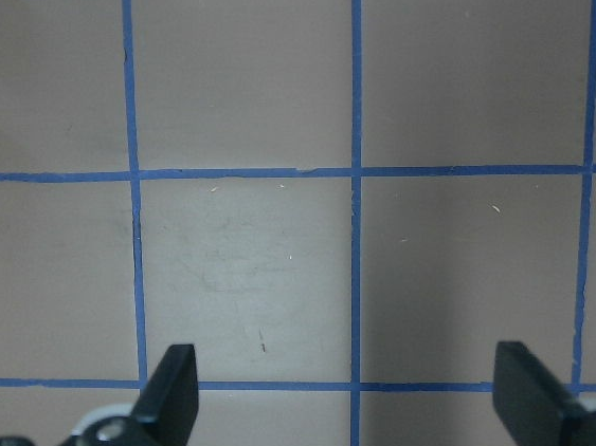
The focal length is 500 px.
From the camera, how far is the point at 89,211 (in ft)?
1.790

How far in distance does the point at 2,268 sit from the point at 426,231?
1.537 feet

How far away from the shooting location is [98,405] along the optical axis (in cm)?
56.4

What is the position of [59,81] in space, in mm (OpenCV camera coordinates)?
(-254, -151, 535)

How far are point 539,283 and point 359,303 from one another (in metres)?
0.191

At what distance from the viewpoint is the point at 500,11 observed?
0.497 meters

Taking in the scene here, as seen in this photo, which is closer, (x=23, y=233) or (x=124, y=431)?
(x=124, y=431)

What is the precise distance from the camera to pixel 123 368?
558 mm

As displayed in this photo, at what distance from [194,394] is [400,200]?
0.410m

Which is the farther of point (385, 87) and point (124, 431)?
point (385, 87)

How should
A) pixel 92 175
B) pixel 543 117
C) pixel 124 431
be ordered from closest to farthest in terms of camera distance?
pixel 124 431, pixel 543 117, pixel 92 175

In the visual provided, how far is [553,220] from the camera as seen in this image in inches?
20.11

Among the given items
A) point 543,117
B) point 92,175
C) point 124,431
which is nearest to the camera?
point 124,431

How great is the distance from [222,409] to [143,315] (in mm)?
138

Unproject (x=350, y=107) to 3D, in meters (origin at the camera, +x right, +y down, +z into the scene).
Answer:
(0.055, -0.120, 0.516)

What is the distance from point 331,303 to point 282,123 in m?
0.201

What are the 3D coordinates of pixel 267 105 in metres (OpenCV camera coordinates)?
(-0.032, -0.124, 0.522)

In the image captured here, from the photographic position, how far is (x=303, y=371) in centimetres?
54.4

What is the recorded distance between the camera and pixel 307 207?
528mm

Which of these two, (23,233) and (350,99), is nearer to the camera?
(350,99)

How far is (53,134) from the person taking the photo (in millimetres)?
541

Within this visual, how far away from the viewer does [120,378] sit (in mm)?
560

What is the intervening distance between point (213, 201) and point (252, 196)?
4.3cm
